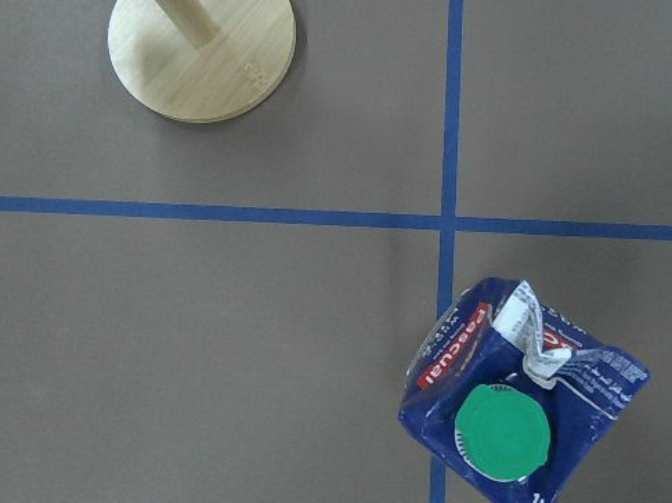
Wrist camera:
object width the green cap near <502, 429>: 34 mm
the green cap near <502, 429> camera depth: 222 mm
